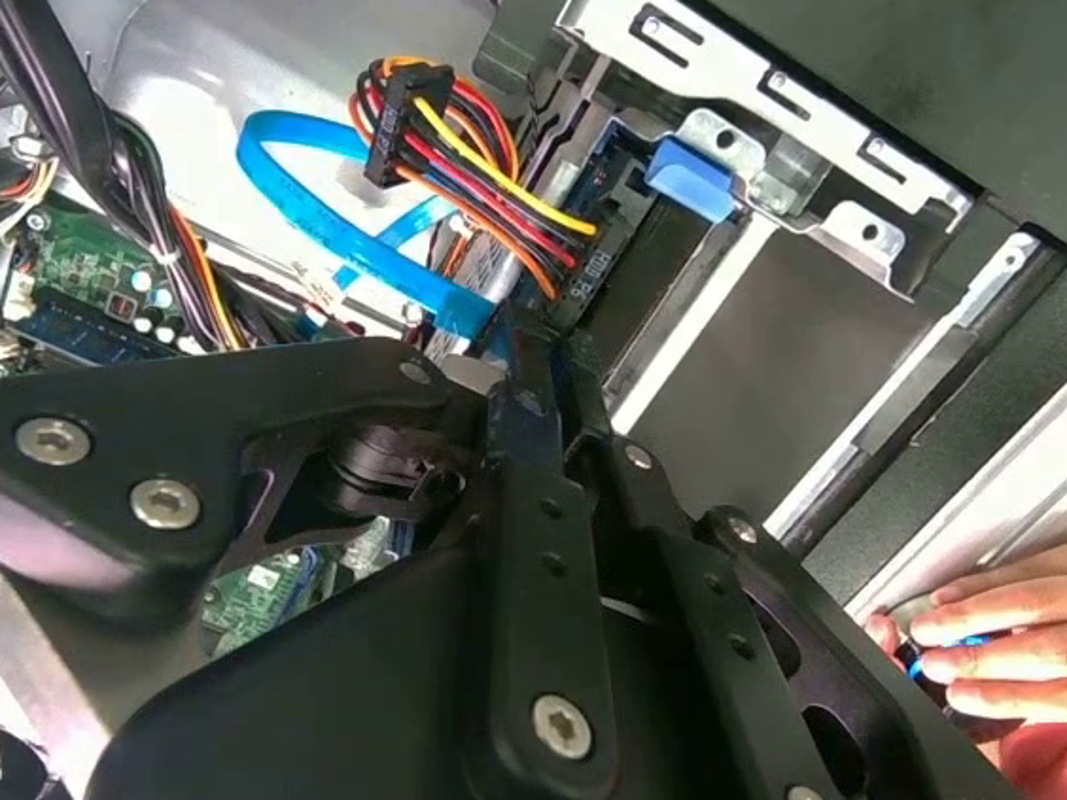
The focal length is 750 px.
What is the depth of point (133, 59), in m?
0.274
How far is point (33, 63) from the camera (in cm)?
16.0
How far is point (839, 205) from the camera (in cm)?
14.5
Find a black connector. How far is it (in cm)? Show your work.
Location: (411, 82)
Opposite edges: (386, 187), (426, 65)
Apparent size = √((426 − 386)² + (187 − 65)²) = 128 px
Physical size ≈ 2.5 cm
Depth = focal length × physical size ÷ apparent size = 750 × 2.5 ÷ 128 = 14.6 cm
